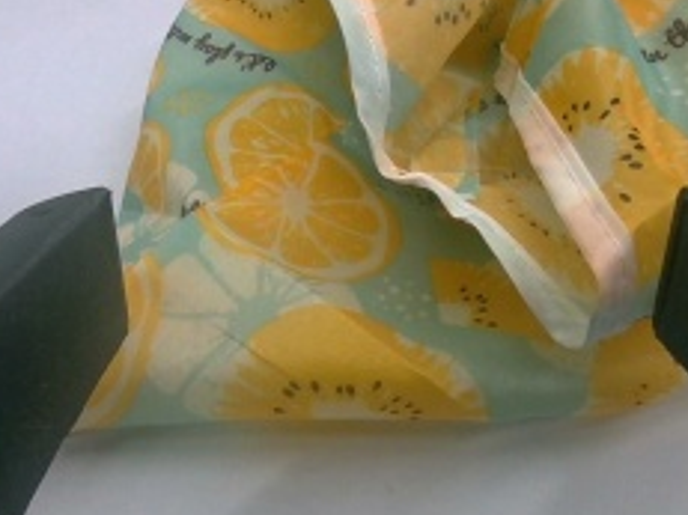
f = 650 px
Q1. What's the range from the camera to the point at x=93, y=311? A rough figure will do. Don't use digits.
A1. nine centimetres

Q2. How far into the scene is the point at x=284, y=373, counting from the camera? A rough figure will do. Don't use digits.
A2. eleven centimetres

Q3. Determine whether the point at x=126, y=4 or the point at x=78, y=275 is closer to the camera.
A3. the point at x=78, y=275

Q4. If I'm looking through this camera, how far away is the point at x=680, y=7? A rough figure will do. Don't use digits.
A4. twelve centimetres

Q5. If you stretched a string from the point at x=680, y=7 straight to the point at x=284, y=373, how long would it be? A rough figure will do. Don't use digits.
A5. ten centimetres

